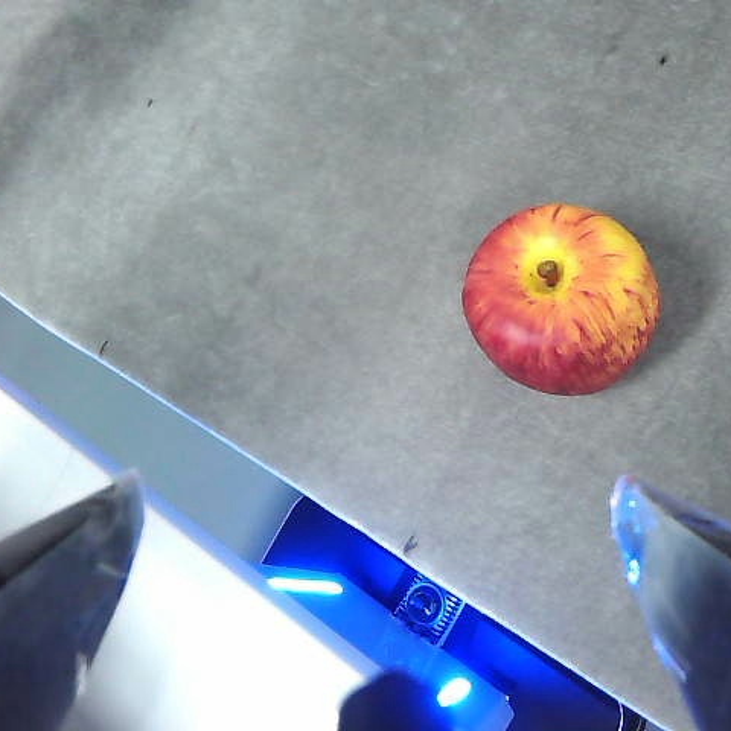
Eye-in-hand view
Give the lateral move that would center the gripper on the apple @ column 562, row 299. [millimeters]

Right: 64 mm.

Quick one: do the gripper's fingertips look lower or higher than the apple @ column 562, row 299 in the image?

Lower.

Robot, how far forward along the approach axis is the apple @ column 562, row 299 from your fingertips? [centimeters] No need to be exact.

12 cm.

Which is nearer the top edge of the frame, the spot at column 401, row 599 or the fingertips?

The fingertips.

